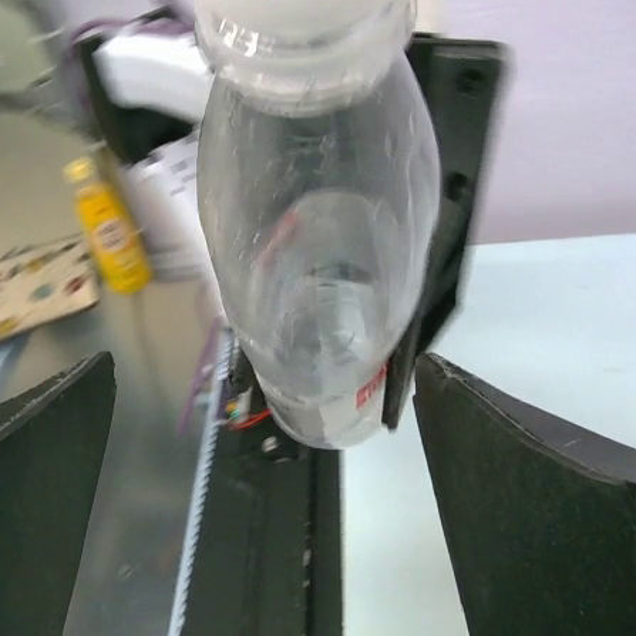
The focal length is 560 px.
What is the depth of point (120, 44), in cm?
44.9
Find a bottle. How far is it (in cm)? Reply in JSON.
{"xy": [114, 244], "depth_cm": 82.1}
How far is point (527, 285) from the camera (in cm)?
76.3
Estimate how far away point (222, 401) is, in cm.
70.1
